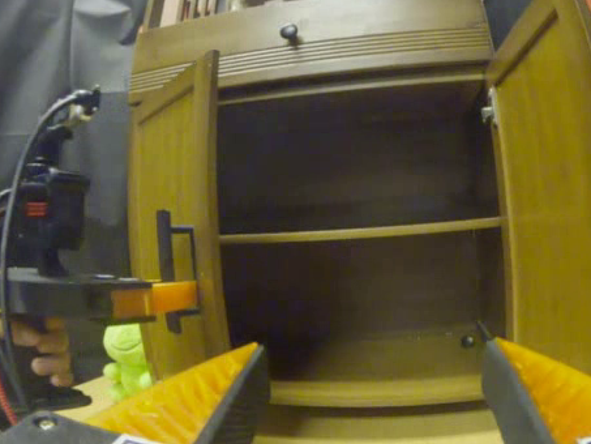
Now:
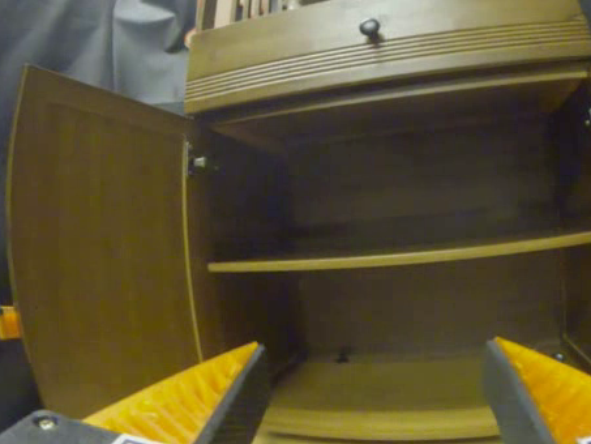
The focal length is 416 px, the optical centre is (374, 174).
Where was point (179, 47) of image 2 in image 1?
[131, 40]
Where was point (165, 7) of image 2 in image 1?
[121, 1]
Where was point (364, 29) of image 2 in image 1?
[284, 33]
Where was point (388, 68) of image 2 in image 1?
[303, 68]
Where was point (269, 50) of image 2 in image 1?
[203, 49]
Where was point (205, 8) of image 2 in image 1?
[154, 6]
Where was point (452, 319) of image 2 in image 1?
[372, 300]
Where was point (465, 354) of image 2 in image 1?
[385, 333]
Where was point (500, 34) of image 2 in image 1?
[404, 40]
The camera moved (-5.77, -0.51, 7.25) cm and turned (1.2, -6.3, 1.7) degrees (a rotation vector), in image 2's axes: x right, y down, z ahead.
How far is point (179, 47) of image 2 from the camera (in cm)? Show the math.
Same point in image 1: (131, 40)
Lens distortion: too large to triangulate
Depth by eye ≈ 89.9 cm
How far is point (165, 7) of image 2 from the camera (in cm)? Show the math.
Same point in image 1: (121, 1)
Lens distortion: too large to triangulate
Depth by eye ≈ 91.1 cm
